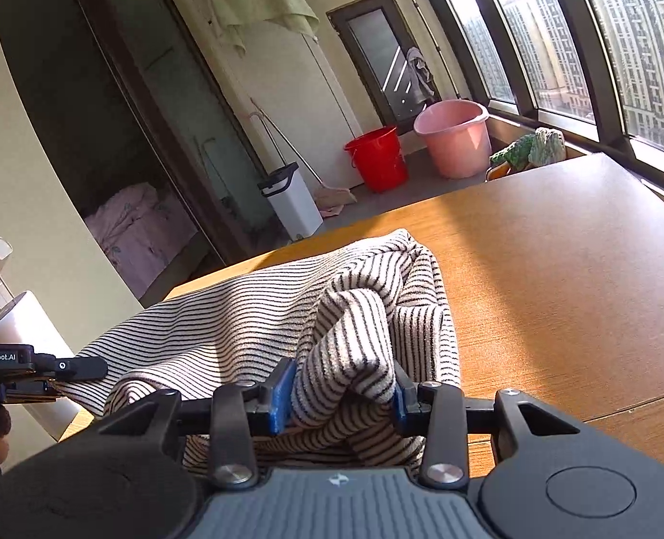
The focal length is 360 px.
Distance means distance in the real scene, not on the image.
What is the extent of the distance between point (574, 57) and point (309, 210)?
1.571 metres

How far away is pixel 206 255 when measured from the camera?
2.447 meters

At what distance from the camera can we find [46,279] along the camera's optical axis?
0.620 m

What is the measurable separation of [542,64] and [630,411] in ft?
5.248

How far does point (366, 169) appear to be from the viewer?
6.834ft

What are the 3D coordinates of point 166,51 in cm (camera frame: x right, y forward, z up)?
(-108.2, 184.0, 143.5)

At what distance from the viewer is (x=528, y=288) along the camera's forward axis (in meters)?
0.189

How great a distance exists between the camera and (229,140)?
86.87 inches

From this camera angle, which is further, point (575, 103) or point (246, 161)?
point (246, 161)

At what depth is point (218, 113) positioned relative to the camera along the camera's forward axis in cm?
214.1

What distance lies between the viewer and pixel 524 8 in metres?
1.006

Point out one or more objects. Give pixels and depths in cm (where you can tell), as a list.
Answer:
- red bucket (378,156): 200.3 cm
- pink bucket (455,137): 164.9 cm
- striped garment (238,324)
- white bin (294,204): 191.8 cm

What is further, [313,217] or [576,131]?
[313,217]

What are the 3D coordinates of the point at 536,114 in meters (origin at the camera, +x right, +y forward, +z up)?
(0.964, 1.391, 0.752)

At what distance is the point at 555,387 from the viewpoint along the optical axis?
13.0cm

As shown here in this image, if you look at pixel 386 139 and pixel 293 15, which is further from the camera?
pixel 386 139

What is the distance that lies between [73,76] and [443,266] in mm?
2037

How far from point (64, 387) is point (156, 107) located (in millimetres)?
1518
